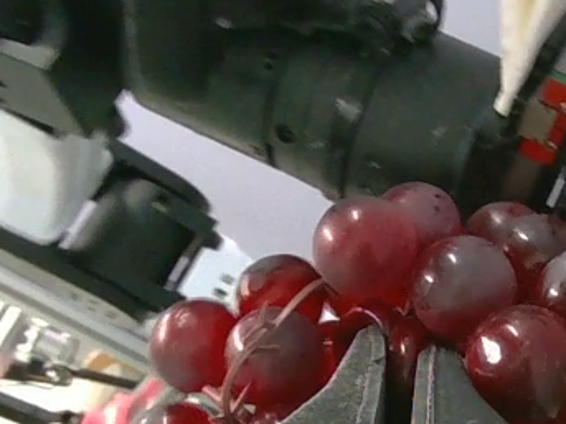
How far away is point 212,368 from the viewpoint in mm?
150

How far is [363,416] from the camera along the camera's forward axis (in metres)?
0.09

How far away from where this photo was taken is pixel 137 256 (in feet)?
1.52

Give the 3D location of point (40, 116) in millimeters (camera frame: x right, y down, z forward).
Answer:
(-73, -29, 244)

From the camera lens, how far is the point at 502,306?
128 mm

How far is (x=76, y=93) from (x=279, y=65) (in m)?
0.07

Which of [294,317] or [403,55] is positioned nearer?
[294,317]

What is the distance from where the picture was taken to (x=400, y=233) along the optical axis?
136 mm

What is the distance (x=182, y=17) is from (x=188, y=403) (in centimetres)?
9.0

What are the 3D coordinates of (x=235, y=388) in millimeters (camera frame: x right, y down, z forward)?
(-9, 33, 138)

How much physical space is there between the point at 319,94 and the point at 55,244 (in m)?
0.29

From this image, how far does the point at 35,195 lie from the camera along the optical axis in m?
0.39

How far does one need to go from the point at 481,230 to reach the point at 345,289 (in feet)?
0.11

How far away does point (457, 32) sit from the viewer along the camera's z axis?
2.343 ft

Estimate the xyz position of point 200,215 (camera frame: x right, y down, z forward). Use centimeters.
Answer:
(-5.0, 0.3, 48.2)

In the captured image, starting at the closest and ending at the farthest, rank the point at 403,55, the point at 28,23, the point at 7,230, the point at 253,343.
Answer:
1. the point at 253,343
2. the point at 403,55
3. the point at 28,23
4. the point at 7,230

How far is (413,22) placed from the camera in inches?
7.46

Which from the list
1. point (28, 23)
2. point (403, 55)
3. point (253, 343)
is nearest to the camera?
point (253, 343)

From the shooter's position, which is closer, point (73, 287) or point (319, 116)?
point (319, 116)

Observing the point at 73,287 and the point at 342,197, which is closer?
the point at 342,197

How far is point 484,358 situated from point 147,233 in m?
0.37

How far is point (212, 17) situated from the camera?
0.18 m

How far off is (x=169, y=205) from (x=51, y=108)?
0.792 feet
